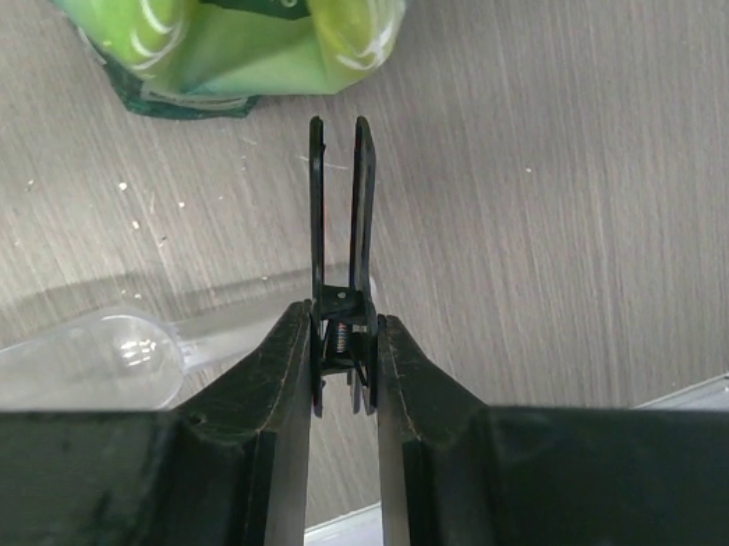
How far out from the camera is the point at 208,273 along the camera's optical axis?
1.014 ft

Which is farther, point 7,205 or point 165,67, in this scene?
point 7,205

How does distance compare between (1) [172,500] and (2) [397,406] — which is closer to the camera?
(1) [172,500]

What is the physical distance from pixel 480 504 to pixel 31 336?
0.324m

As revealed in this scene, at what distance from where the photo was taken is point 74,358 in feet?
0.998

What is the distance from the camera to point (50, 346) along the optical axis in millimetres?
299

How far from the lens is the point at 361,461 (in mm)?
370

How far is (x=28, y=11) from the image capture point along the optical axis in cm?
25.2

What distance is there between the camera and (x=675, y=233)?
14.80 inches

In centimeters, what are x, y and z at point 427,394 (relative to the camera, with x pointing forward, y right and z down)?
(8.8, 1.0, 1.9)

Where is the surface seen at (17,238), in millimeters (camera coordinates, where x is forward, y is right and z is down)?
(280, -182, -18)

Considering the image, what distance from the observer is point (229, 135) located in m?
0.290

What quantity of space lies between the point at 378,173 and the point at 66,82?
0.168 metres

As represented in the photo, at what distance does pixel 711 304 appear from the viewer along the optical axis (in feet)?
1.318

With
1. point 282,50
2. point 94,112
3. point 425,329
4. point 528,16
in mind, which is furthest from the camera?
point 425,329

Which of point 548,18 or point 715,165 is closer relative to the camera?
point 548,18

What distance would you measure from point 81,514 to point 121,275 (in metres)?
0.293

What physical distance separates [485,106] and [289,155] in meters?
0.119

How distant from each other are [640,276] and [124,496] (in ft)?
1.327

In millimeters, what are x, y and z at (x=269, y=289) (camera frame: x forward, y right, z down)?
(320, -56, 9)

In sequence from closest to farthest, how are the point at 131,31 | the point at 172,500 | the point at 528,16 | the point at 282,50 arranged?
the point at 172,500, the point at 131,31, the point at 282,50, the point at 528,16

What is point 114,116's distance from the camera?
0.899 ft
